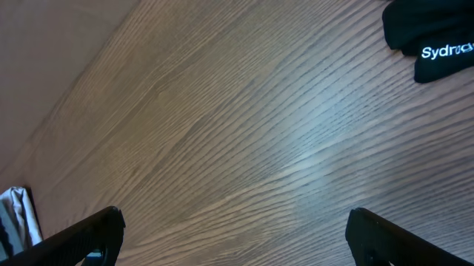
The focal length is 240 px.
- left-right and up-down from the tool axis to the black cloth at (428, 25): Right: 16.7 centimeters, then up: 7.0 centimeters.
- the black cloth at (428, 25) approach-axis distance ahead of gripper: 15.5 centimeters.
